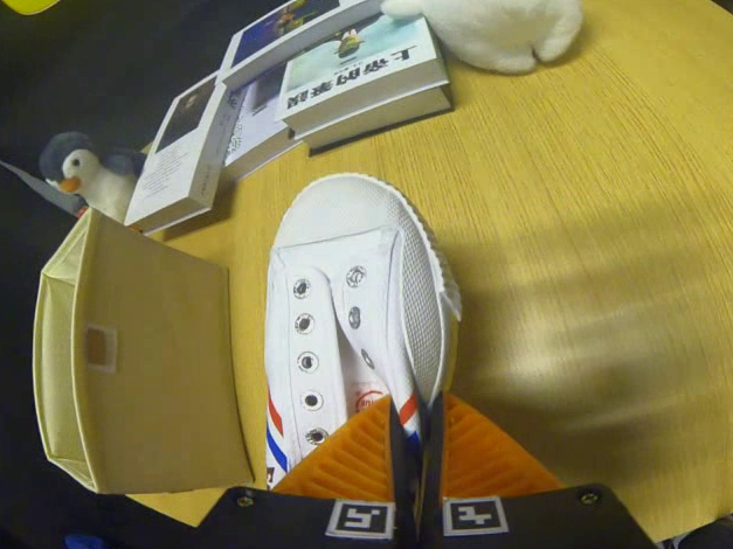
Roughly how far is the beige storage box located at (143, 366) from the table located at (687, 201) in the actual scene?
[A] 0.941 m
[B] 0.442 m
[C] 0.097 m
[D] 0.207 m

[B] 0.442 m

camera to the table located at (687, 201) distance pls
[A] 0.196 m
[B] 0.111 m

[A] 0.196 m

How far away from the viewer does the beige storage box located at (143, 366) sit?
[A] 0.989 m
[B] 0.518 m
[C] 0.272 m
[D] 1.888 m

[C] 0.272 m

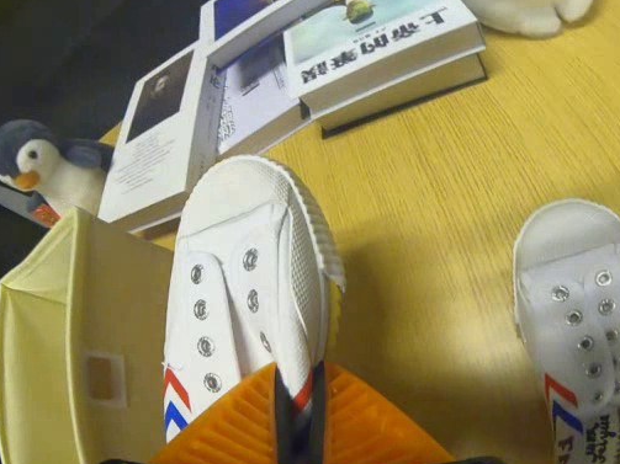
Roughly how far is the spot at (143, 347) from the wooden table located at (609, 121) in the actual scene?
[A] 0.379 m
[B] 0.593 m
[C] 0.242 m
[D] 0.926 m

[A] 0.379 m

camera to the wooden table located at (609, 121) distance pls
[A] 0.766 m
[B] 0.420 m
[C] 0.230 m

[C] 0.230 m

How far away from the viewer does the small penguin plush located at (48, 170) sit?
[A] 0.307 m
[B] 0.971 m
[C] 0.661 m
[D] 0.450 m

[D] 0.450 m

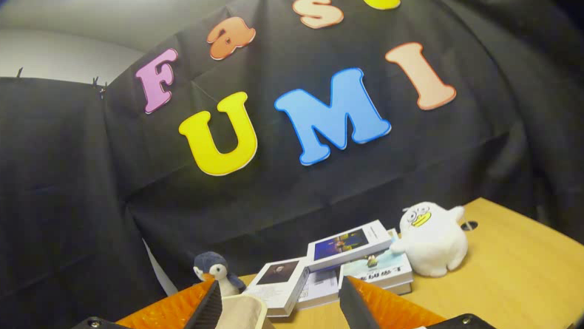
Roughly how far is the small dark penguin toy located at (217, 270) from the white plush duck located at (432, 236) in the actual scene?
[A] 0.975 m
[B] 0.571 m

[B] 0.571 m

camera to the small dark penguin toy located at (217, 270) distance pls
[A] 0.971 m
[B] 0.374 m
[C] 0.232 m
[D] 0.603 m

[D] 0.603 m

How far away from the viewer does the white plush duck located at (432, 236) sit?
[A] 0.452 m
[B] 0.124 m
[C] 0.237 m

[A] 0.452 m

